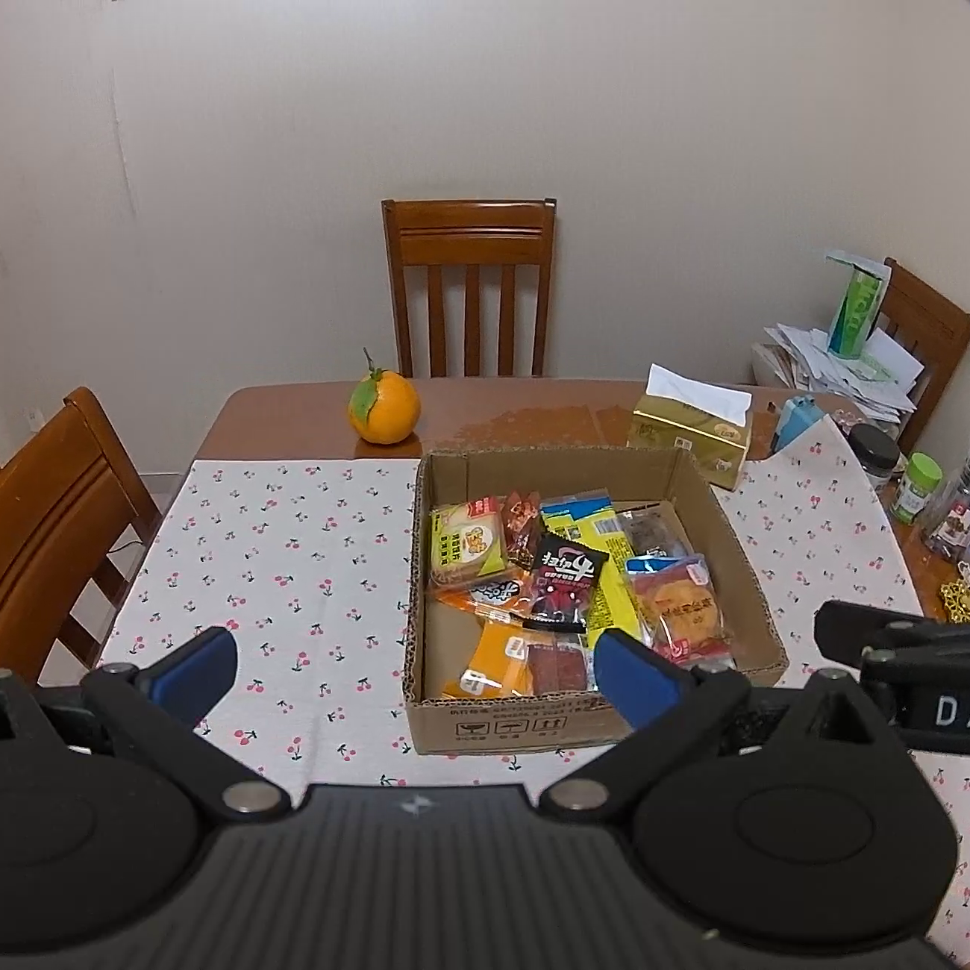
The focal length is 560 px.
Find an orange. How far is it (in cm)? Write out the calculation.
Location: (386, 405)
Endpoints: (373, 443), (395, 372)
Apparent span = sqrt((395 - 373)^2 + (443 - 372)^2) = 74 px
True span: about 8.0 cm
Distance from the camera = focal length * true span / apparent span = 560 * 8.0 / 74 = 60.5 cm
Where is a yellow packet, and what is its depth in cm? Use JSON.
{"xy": [609, 607], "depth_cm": 40.0}
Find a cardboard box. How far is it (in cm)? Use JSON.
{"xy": [664, 422], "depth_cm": 53.8}
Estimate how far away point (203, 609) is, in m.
0.454
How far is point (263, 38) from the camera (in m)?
0.853
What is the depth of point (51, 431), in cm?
47.2
